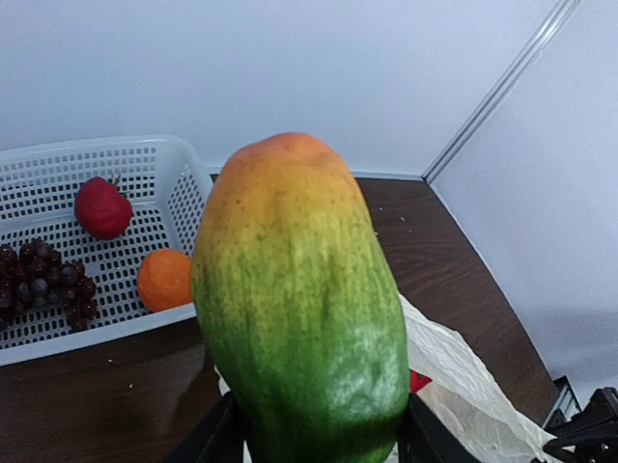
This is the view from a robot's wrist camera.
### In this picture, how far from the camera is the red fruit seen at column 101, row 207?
0.328 meters

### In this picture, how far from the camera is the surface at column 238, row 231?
0.075 meters

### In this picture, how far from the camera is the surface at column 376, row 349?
0.072 meters

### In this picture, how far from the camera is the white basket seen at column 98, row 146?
0.341 meters

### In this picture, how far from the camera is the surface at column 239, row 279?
0.073 meters

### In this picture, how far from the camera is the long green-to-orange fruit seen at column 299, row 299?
0.070 meters

